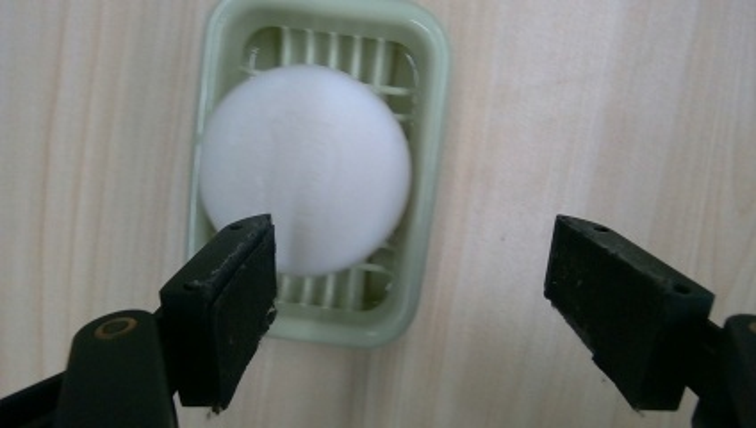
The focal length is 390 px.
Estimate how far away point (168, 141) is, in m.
0.162
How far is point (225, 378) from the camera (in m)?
0.071
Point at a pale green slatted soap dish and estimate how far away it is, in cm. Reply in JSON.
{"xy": [377, 40], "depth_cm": 14.4}
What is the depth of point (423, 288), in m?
0.169
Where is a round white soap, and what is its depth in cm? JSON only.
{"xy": [305, 154], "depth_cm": 12.4}
